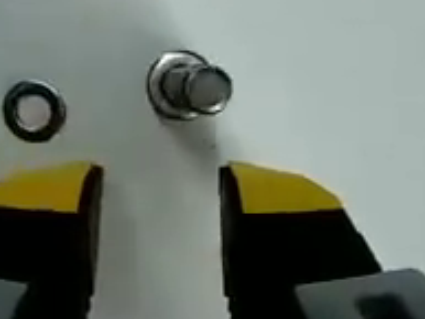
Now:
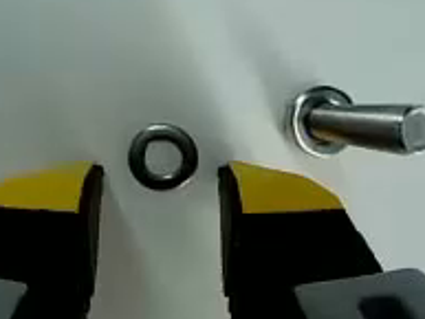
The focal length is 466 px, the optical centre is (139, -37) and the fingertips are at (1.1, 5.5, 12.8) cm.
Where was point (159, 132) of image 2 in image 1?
[33, 89]
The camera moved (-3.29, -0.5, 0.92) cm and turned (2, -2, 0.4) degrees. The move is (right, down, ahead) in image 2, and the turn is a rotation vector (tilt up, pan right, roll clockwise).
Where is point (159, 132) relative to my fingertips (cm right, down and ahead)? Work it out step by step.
In image 1: (33, 89)
Lens distortion: small
Without the rotation = (33, 89) rotated by (-2, 2, -0.4) degrees = (50, 106)
Parallax in x = 50 - 159 = -109 px
Pixels from centre = 50 - 139 = -89 px
Depth = (focal length * move right - pixels from centre * move ahead) / parallax = (466 * (-3.29) - (-89) * 0.92) / (-109) = (-1533.14 - (-81.88)) / (-109) = -1451.26 / (-109) = 13.3 cm
Right of the camera ≈ 0.6 cm
Down from the camera ≈ 5.1 cm
Offset = (right, down, depth) - fingertips = (0.6, 5.1, 13.3) - (1.1, 5.5, 12.8) = (-0.5, -0.4, 0.5) cm
Would closing now pinch that exact spot? maybe
